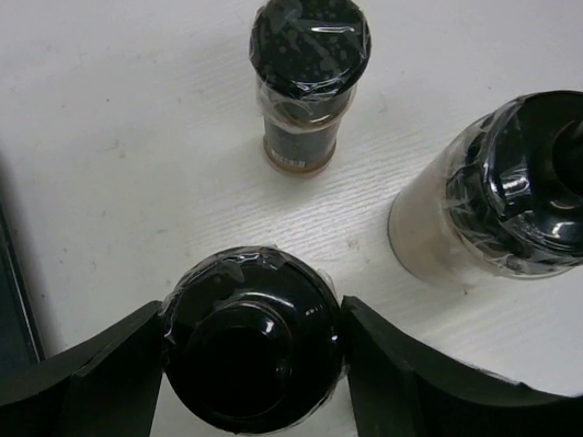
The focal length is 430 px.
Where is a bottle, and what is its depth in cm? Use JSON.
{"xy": [515, 203], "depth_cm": 12.9}
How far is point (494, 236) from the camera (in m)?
0.137
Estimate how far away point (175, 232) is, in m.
0.244
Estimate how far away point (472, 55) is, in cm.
24.9
